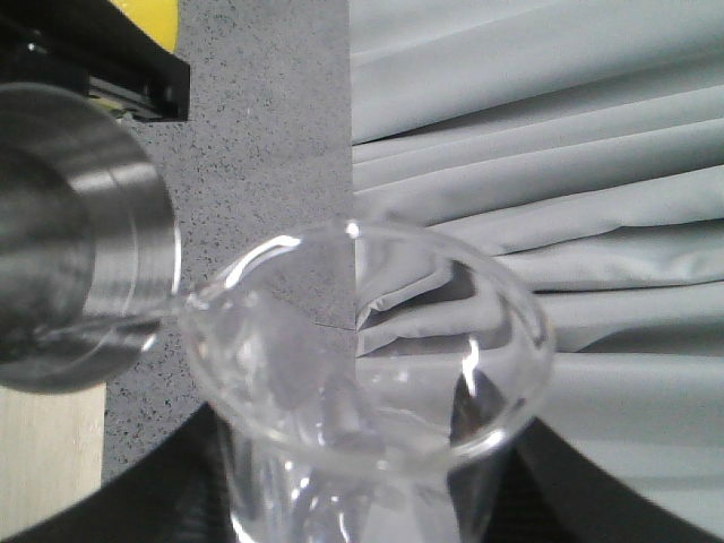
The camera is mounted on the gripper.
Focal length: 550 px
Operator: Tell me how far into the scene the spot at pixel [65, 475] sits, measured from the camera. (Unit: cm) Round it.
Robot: Maybe 23cm.
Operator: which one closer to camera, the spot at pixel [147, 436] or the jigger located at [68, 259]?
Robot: The closer one is the jigger located at [68, 259].
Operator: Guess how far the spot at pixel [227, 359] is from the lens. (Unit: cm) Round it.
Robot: The camera is 10cm from the spot at pixel [227, 359].
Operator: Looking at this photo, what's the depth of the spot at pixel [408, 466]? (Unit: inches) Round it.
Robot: About 3in from the camera.
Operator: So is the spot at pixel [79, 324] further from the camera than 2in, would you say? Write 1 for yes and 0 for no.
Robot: 1
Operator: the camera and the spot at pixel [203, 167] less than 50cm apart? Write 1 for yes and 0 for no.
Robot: 1
